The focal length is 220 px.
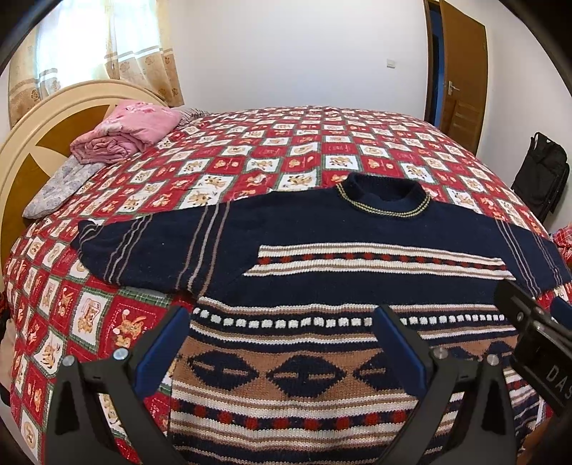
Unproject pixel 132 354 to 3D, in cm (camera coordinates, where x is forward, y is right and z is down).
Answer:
(6.2, -5.6, 4.2)

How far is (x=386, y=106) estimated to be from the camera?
1728mm

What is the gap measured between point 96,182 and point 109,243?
0.549 meters

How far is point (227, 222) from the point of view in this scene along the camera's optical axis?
333 millimetres

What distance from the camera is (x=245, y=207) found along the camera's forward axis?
0.354m

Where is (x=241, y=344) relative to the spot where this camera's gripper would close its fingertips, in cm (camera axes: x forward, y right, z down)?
(5.7, -3.6, 5.9)

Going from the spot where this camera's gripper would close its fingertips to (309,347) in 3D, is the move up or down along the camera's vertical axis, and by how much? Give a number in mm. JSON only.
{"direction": "down", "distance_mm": 57}

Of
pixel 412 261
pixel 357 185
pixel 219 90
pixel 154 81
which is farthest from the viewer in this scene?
pixel 219 90

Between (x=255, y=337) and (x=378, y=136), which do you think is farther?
(x=378, y=136)

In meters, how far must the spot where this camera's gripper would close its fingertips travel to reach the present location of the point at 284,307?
0.088

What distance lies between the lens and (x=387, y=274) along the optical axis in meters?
0.233

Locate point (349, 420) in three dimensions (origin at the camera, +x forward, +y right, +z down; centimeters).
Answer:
(13.0, 5.7, 14.5)

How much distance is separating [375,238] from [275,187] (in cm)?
22.0

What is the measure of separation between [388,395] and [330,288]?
0.415 feet

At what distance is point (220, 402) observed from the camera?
150mm

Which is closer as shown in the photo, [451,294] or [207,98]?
[451,294]

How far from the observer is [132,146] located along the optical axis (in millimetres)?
770

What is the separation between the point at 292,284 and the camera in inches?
9.22

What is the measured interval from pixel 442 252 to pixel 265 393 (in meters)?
0.284

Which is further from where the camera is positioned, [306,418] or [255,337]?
[255,337]

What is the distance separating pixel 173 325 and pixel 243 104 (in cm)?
218.2

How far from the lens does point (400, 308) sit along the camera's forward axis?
199 millimetres

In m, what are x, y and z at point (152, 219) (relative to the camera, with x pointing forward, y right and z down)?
(0.355, -0.235, -0.045)

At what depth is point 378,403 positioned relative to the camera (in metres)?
0.135

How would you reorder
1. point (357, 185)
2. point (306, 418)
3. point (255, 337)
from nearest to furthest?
point (306, 418)
point (255, 337)
point (357, 185)

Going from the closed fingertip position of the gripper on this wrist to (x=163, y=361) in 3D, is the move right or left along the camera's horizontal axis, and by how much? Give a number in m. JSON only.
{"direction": "left", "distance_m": 0.048}

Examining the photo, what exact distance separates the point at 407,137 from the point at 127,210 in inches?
36.37
